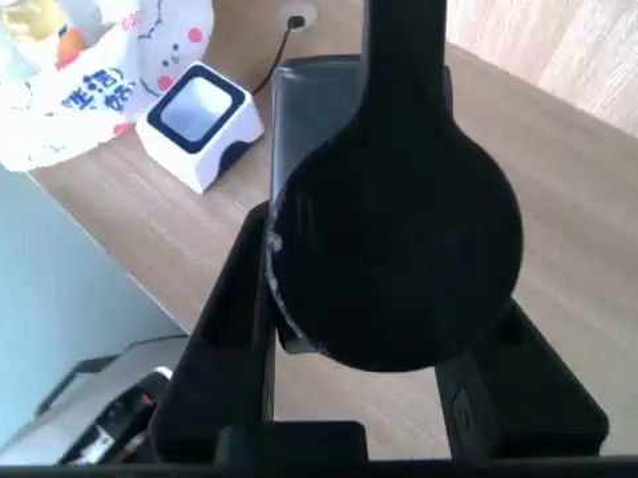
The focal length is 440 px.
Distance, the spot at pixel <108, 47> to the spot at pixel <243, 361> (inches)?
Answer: roughly 17.8 inches
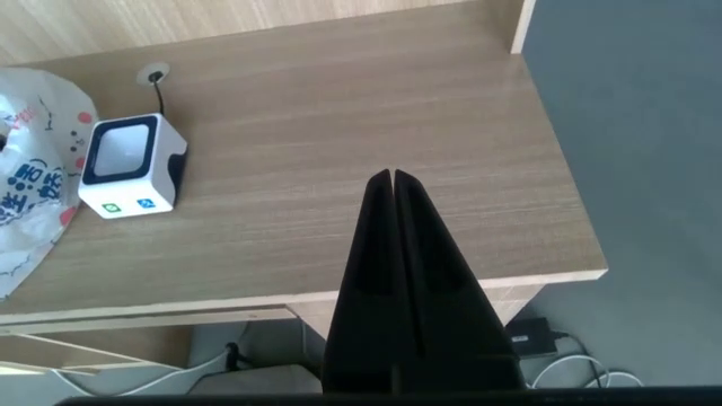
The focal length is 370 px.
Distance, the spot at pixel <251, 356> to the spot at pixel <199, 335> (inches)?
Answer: roughly 7.2 inches
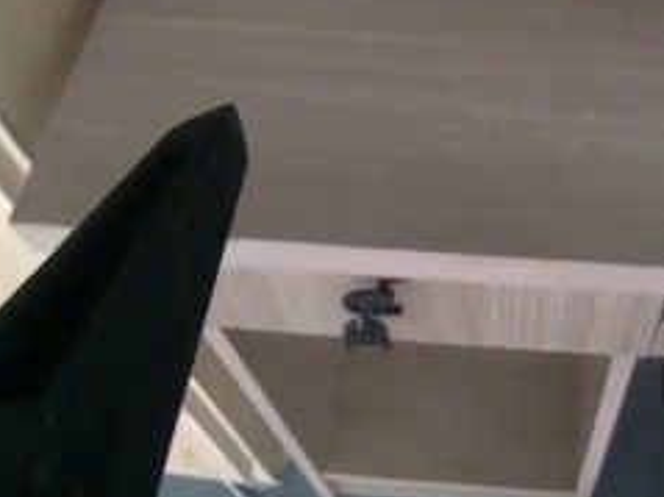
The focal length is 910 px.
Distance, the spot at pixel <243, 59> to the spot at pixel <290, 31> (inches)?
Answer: roughly 1.2 inches
